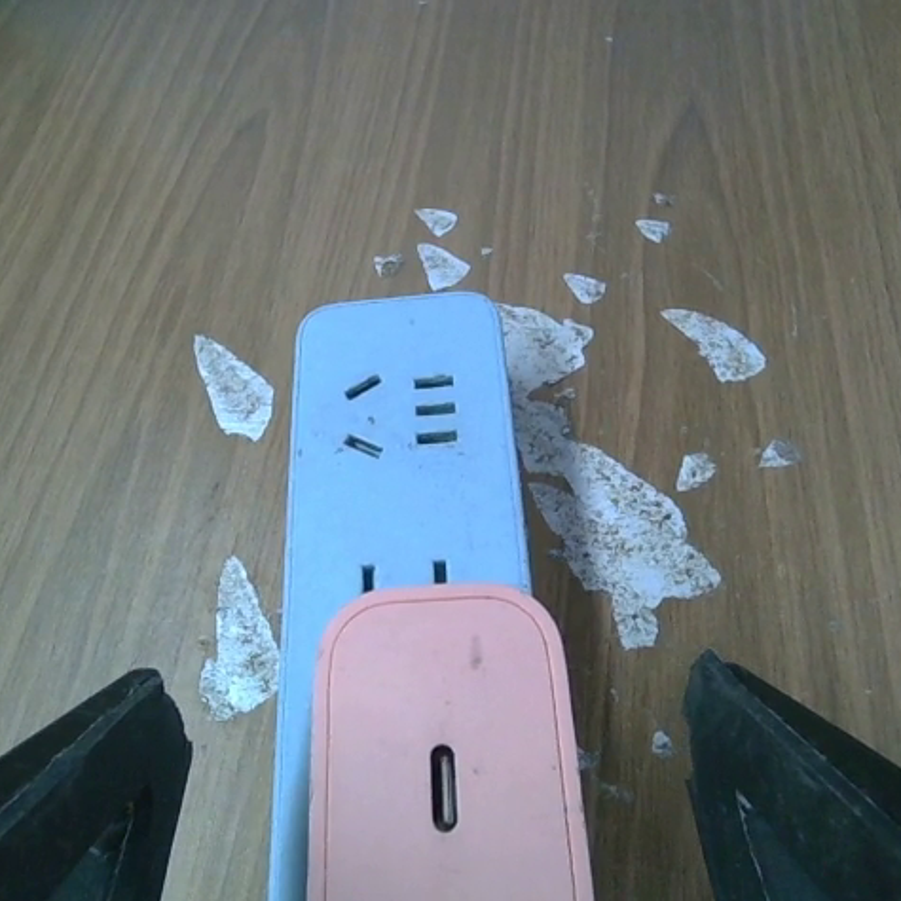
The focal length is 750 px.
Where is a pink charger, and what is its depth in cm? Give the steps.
Position in the image: (442, 736)
Endpoints: (312, 745), (575, 745)
Span in pixels = 575 - 312 = 263 px
True span ≈ 2.7 cm
Depth = focal length · true span / span in pixels = 750 · 2.7 / 263 = 7.7 cm
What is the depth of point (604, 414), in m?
0.173
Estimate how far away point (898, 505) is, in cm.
15.6
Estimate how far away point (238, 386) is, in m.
0.188
